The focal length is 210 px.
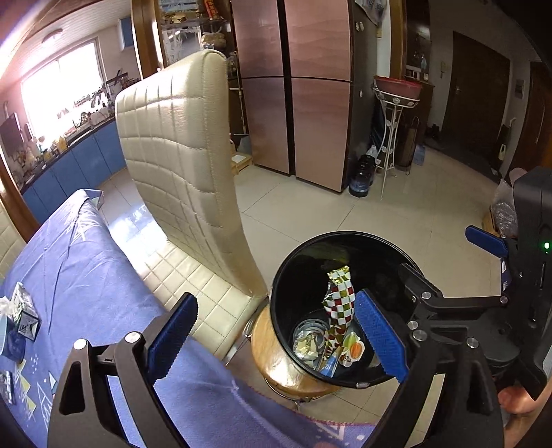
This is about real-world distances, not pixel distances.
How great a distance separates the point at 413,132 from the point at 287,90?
42.73 inches

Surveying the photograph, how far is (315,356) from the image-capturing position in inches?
14.85

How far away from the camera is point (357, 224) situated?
123.5cm

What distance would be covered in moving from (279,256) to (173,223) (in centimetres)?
70.4

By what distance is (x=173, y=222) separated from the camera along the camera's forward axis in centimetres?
48.2

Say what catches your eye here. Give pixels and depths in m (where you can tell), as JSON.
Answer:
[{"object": "wooden stool", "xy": [273, 362], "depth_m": 0.406}, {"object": "blue-clothed table", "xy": [69, 276]}, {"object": "cream quilted chair", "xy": [179, 155], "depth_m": 0.267}, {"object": "black round bin", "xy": [297, 252], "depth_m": 0.285}]

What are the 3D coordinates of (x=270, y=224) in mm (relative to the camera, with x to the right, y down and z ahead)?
(-34, -57, 1285)

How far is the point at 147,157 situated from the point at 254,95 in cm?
123.2

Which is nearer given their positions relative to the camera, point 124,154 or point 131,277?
point 131,277

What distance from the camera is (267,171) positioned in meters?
1.707

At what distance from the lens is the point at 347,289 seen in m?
0.321

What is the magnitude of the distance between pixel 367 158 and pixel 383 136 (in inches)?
10.66

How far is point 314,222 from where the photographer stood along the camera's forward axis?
1.273 metres

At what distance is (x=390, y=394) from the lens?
593 mm

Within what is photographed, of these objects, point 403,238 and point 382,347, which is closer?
point 382,347

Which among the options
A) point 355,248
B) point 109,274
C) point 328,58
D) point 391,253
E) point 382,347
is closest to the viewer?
point 382,347

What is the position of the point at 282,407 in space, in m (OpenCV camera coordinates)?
(0.005, 0.153, 0.141)

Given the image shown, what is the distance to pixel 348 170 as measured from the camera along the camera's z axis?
1347 millimetres
